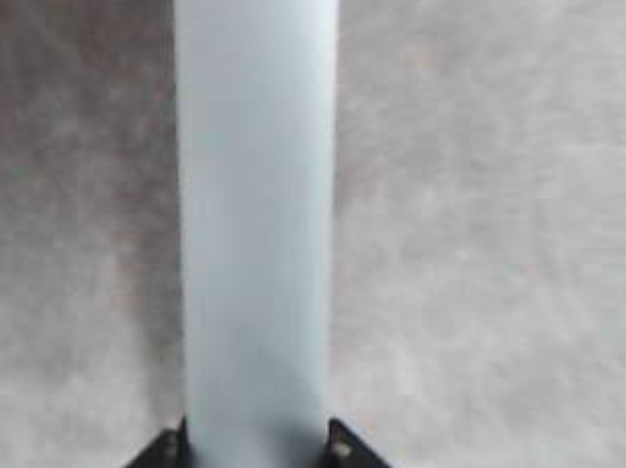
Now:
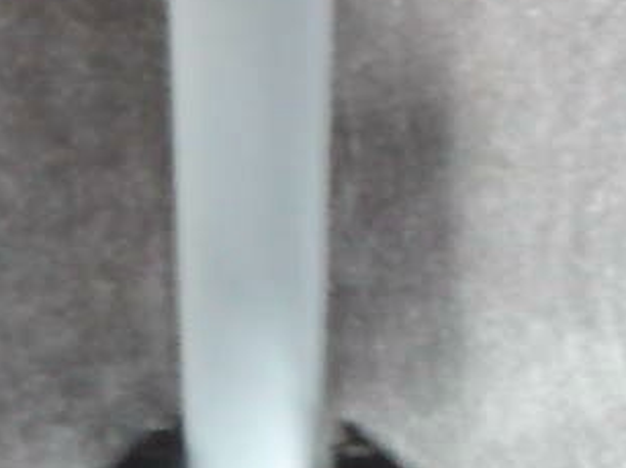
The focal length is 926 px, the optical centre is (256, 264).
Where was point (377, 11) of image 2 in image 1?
[387, 76]
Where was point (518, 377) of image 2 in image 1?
[507, 314]
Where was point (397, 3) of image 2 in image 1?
[399, 70]
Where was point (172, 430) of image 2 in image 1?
on the gripper
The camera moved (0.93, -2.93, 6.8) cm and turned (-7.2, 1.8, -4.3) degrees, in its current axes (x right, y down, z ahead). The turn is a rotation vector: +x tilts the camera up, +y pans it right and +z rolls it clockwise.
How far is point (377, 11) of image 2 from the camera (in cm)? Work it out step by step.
Same point in image 1: (387, 76)
Lens distortion: small
Corrected for the turn = (387, 76) rotated by (7.2, -1.8, 4.3) degrees = (380, -38)
Shift in y = -38 − 11 = -49 px
Pixels from centre = -38 − 264 = -302 px
Depth = (focal length × move down − pixels from centre × move ahead) / shift = (926 × (-2.93) − (-302) × 6.8) / (-49) = (-2713.18 − (-2053.6)) / (-49) = -659.58 / (-49) = 13.5 cm
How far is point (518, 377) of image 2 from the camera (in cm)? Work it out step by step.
Same point in image 1: (507, 314)
Lens distortion: small
Corrected for the turn = (507, 314) rotated by (7.2, -1.8, 4.3) degrees = (476, 215)
Shift in y = 215 − 377 = -162 px
Pixels from centre = 215 − 264 = -49 px
Depth = (focal length × move down − pixels from centre × move ahead) / shift = (926 × (-2.93) − (-49) × 6.8) / (-162) = (-2713.18 − (-333.2)) / (-162) = -2379.98 / (-162) = 14.7 cm
